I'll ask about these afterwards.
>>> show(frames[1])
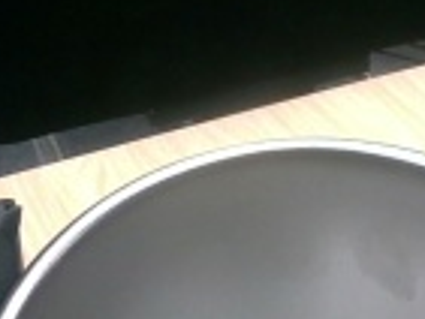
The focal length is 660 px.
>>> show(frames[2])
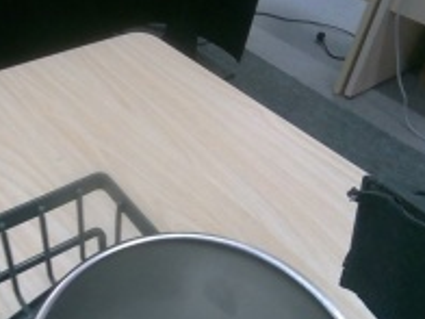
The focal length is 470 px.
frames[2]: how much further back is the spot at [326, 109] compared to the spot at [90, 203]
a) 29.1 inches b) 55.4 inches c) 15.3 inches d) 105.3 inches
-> b
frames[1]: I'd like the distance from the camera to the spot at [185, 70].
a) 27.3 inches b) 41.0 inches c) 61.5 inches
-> b
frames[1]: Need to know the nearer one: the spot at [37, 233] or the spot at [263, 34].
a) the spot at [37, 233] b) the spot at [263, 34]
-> a
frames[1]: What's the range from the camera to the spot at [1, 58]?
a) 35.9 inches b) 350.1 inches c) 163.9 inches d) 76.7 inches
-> a
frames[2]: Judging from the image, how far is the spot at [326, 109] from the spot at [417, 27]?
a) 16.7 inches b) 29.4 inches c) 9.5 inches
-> a
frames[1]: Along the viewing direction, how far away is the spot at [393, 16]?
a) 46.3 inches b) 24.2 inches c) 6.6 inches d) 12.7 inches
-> a
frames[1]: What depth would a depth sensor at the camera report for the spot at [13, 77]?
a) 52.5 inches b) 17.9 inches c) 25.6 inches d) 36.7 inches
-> d
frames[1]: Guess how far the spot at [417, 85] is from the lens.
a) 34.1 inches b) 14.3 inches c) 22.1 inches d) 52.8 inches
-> c
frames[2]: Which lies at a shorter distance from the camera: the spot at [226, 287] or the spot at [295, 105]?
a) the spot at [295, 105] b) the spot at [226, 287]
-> b
